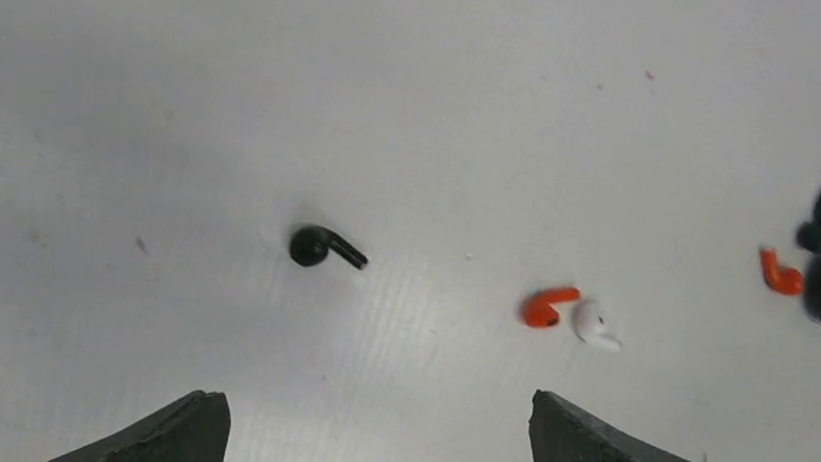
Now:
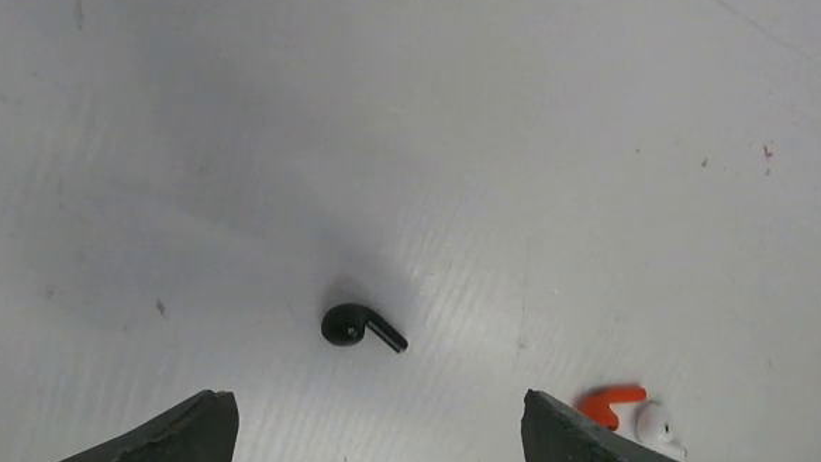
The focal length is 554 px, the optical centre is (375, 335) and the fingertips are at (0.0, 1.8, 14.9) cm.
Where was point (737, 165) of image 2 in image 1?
[626, 87]
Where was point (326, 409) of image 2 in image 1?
[301, 326]
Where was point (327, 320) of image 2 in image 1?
[294, 243]
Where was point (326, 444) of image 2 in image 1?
[304, 361]
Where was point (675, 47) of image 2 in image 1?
out of view
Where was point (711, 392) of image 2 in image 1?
[635, 287]
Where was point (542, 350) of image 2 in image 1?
[486, 260]
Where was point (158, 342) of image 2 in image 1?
[141, 279]
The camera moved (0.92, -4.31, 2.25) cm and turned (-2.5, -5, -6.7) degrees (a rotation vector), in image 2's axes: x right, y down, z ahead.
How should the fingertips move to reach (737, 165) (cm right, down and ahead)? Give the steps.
Same point in image 1: (626, 87)
Lens distortion: small
Corrected for the turn = (626, 87) rotated by (2.5, 5, 6.7) degrees = (724, 81)
Disparity in y = 81 - 165 = -84 px
Pixels from centre = 81 - 335 = -254 px
Depth = (focal length × move down - pixels from centre × move ahead) / disparity = (554 × (-4.31) - (-254) × 2.25) / (-84) = (-2387.74 - (-571.5)) / (-84) = -1816.24 / (-84) = 21.6 cm
Right of the camera ≈ 14.3 cm
Down from the camera ≈ -6.7 cm
Offset = (right, down, depth) - fingertips = (14.3, -6.7, 21.6) - (0.0, 1.8, 14.9) = (14.3, -8.5, 6.7) cm
Would the fingertips close on that exact spot? no
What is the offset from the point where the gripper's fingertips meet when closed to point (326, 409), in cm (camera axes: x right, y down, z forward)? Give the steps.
Same point in image 1: (301, 326)
Lens distortion: small
Corrected for the turn = (301, 326) rotated by (2.5, 5, 6.7) degrees = (353, 296)
Disparity in y = 296 - 409 = -113 px
Pixels from centre = 296 - 335 = -39 px
Depth = (focal length × move down - pixels from centre × move ahead) / disparity = (554 × (-4.31) - (-39) × 2.25) / (-113) = (-2387.74 - (-87.75)) / (-113) = -2299.99 / (-113) = 20.4 cm
Right of the camera = (x - centre x) × depth / focal length = (326 - 375) × 20.4 / 554 = -1.8 cm
Down from the camera = (y - centre y) × depth / focal length = (409 - 335) × 20.4 / 554 = 2.7 cm
Offset = (right, down, depth) - fingertips = (-1.8, 2.7, 20.4) - (0.0, 1.8, 14.9) = (-1.8, 0.9, 5.5) cm
Would the fingertips close on that exact spot? no
